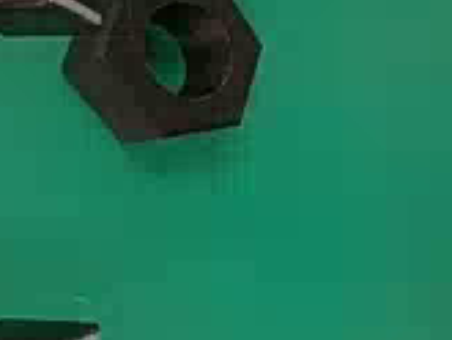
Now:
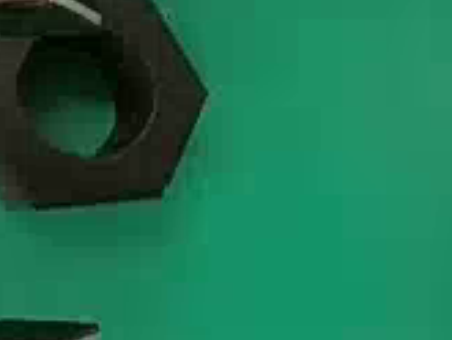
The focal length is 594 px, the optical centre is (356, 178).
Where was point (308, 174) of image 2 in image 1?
[322, 106]
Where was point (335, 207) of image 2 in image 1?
[343, 131]
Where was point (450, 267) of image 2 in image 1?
[430, 175]
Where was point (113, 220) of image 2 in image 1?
[190, 148]
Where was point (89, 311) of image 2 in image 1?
[180, 217]
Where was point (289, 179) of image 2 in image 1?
[309, 111]
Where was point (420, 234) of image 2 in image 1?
[406, 150]
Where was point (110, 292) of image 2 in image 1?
[194, 202]
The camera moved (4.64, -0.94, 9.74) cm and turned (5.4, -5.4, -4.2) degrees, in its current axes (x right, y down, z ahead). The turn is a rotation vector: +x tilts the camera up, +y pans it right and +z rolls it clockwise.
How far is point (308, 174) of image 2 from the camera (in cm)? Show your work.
In image 1: (322, 106)
Lens distortion: small
With the camera's turn undone = (322, 106) rotated by (-5.4, 5.4, 4.2) degrees = (381, 162)
Shift in x = 381 - 308 = 73 px
Pixels from centre = 381 - 356 = 25 px
Depth = (focal length × move right - pixels from centre × move ahead) / shift = (594 × 4.64 - 25 × 9.74) / 73 = (2756.16 - 243.5) / 73 = 2512.66 / 73 = 34.4 cm
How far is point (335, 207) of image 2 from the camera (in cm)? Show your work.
In image 1: (343, 131)
Lens distortion: small
With the camera's turn undone = (343, 131) rotated by (-5.4, 5.4, 4.2) degrees = (400, 188)
Shift in x = 400 - 335 = 65 px
Pixels from centre = 400 - 356 = 44 px
Depth = (focal length × move right - pixels from centre × move ahead) / shift = (594 × 4.64 - 44 × 9.74) / 65 = (2756.16 - 428.56) / 65 = 2327.6 / 65 = 35.8 cm
